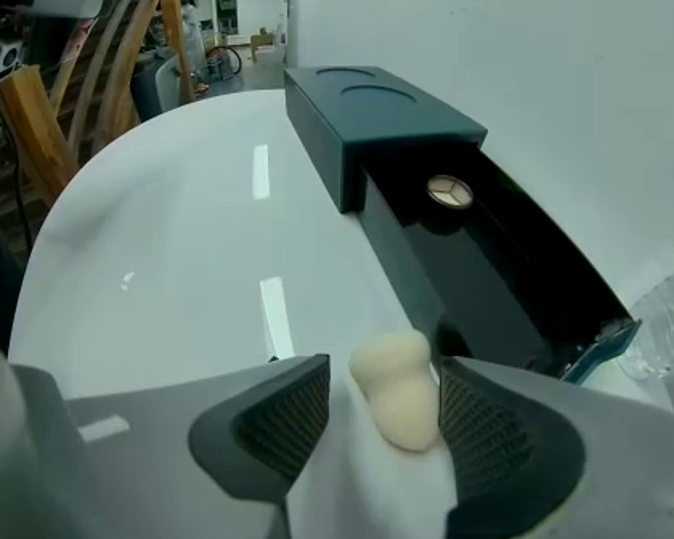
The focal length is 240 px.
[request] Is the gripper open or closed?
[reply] It's open.
[request] I want to know how far the beige sponge at [398, 395] is from the camera. (Unit: cm)
[reply] Approx. 11.8 cm.
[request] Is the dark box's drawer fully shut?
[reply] No, it's pulled open.
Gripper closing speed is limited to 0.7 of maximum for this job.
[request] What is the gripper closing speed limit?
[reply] 0.7 of maximum
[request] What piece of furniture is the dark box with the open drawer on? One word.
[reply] Table
